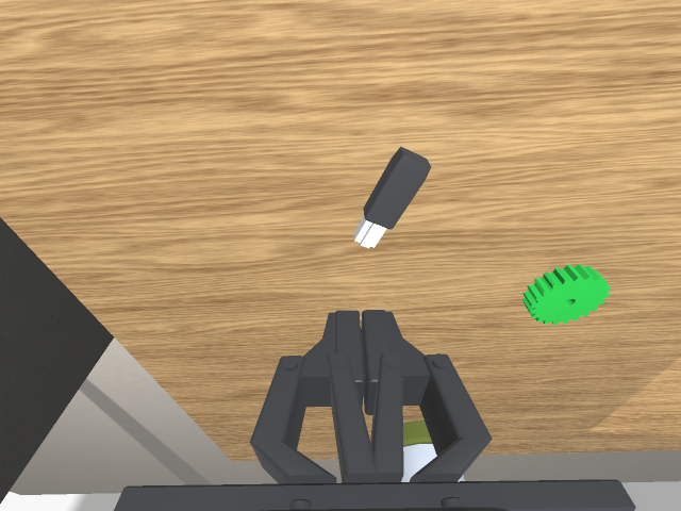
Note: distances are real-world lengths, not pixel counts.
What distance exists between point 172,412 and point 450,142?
2.788 m

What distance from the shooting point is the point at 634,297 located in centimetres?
19.4

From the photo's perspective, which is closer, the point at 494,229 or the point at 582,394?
the point at 494,229

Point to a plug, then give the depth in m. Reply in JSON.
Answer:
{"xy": [392, 195], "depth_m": 0.133}

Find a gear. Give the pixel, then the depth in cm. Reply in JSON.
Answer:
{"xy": [565, 294], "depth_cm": 17.6}

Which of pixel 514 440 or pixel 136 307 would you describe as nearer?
pixel 136 307

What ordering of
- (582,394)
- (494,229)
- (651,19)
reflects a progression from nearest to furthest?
(651,19) → (494,229) → (582,394)

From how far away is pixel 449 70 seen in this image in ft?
0.368

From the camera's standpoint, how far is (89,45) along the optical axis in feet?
0.350

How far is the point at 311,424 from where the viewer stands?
0.326m

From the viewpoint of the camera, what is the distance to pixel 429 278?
18.3cm

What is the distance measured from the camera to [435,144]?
0.426 feet

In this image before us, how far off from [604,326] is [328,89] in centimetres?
24.8

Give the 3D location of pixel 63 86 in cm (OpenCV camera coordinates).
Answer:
(-10.8, -6.6, 11.5)

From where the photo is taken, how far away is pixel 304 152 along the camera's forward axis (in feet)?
0.433

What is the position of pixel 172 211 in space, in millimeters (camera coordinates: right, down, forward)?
(-86, -23, 151)

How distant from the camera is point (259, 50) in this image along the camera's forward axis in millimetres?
108

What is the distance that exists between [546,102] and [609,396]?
1.026 ft

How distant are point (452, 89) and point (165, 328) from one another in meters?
0.230
